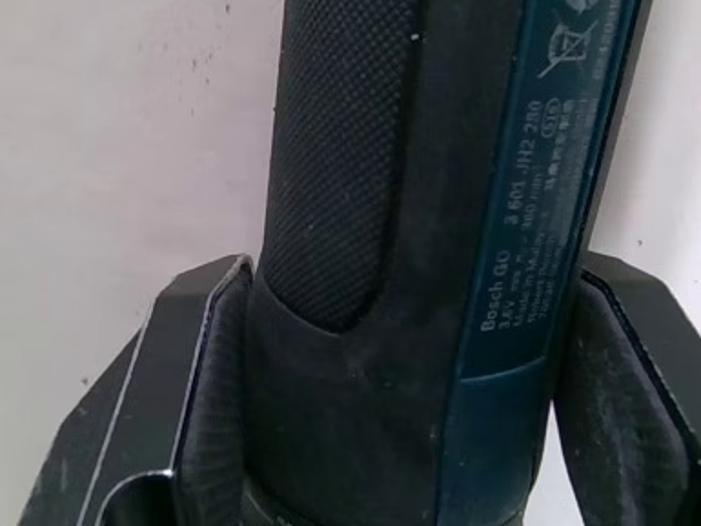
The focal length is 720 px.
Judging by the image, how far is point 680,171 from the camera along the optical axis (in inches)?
4.04

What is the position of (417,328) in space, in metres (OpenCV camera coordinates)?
(0.007, 0.006, 0.071)

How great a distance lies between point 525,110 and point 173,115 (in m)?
0.05

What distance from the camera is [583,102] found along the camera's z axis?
65 mm

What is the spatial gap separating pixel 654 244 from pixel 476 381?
5.0cm

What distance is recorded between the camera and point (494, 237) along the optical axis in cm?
6.7

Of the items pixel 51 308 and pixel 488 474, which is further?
pixel 51 308

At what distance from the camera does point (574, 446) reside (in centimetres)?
8.5

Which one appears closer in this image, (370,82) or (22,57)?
(370,82)

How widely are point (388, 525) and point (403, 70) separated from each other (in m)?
0.05

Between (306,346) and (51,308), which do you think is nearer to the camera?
(306,346)

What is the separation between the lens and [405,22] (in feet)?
0.20

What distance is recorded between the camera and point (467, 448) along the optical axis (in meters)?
0.08

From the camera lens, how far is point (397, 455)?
0.254 ft

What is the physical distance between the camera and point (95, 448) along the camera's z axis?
0.06m

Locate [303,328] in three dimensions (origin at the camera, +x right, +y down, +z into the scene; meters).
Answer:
(-0.005, 0.007, 0.076)

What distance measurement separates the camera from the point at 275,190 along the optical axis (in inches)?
3.04

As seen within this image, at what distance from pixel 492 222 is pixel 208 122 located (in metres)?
0.04

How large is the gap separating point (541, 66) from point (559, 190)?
0.01m

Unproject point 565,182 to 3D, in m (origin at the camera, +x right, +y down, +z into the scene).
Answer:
(0.021, -0.008, 0.068)
